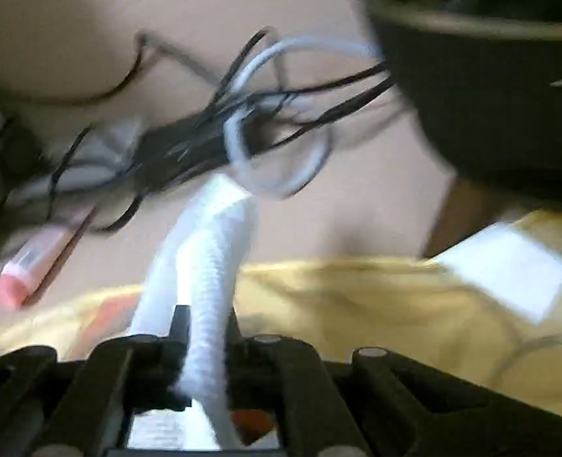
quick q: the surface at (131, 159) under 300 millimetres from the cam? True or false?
False
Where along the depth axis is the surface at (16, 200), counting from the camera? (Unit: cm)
44.9 centimetres
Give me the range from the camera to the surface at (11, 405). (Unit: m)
0.064 metres
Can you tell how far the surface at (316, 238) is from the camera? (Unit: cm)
32.1 centimetres
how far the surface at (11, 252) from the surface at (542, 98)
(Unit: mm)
461 millimetres
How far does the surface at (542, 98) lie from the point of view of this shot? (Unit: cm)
16.0 centimetres
